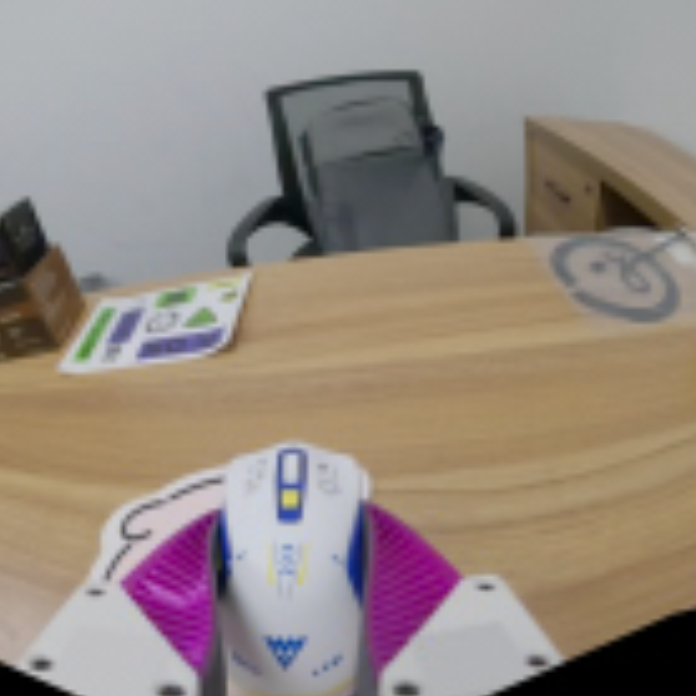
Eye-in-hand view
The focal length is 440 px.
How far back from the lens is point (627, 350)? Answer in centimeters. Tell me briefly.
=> The estimated depth of point (627, 350) from the camera is 32.1 cm.
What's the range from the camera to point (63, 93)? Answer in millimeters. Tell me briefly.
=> The estimated depth of point (63, 93) from the camera is 1180 mm.
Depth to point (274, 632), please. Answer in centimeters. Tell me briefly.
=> Along the camera's viewing axis, point (274, 632) is 11.0 cm out.
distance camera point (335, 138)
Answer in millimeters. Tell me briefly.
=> Point (335, 138) appears at a camera distance of 960 mm.
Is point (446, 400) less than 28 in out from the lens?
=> yes
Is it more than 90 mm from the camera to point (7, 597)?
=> yes
